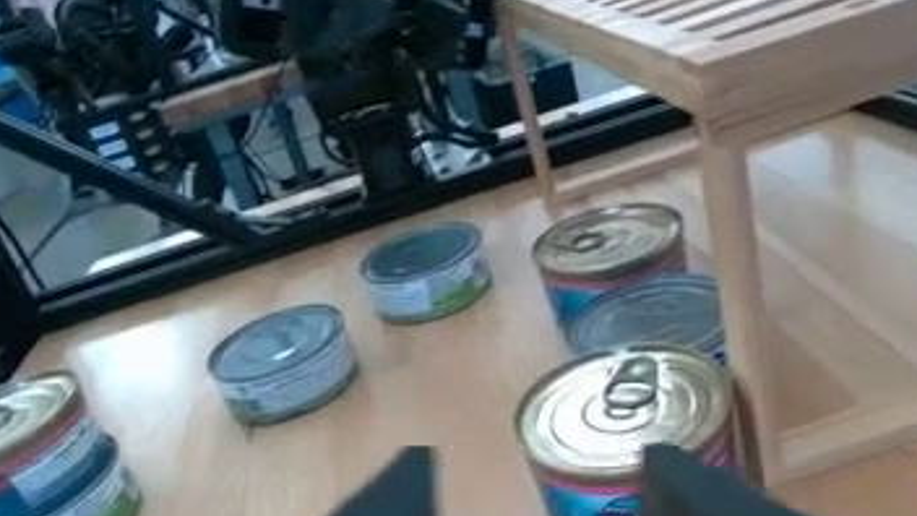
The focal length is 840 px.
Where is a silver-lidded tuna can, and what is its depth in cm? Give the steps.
Location: (282, 366)
Edges: (221, 387), (348, 341)
Apparent size = √((348 − 221)² + (387 − 341)²) = 135 px
Actual size ≈ 7.6 cm
Depth = focal length × actual size / apparent size = 840 × 7.6 / 135 = 47.3 cm
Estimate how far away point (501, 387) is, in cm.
43.5
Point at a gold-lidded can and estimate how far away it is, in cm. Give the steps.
Location: (613, 246)
Edges: (545, 284), (677, 217)
Apparent size = √((677 − 545)² + (284 − 217)²) = 148 px
Actual size ≈ 8.1 cm
Depth = focal length × actual size / apparent size = 840 × 8.1 / 148 = 46.0 cm
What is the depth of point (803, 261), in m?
0.462
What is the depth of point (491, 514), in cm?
35.2
